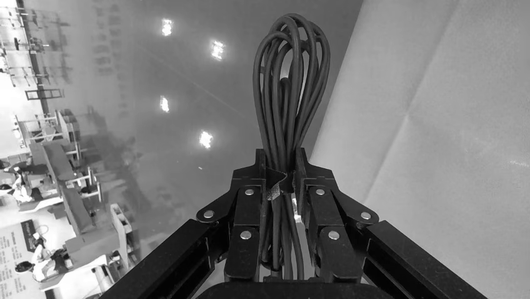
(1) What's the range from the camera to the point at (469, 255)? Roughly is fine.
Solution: ~354 millimeters
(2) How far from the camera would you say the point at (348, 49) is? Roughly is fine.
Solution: ~394 millimeters
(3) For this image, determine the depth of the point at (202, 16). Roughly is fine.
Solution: ~610 millimeters
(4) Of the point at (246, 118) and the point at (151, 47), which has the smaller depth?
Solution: The point at (246, 118)
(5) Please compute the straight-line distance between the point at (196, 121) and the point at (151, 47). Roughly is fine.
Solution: ~291 millimeters
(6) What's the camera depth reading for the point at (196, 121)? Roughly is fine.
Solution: ~747 millimeters
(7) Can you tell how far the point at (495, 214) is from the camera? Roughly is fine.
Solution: ~323 millimeters
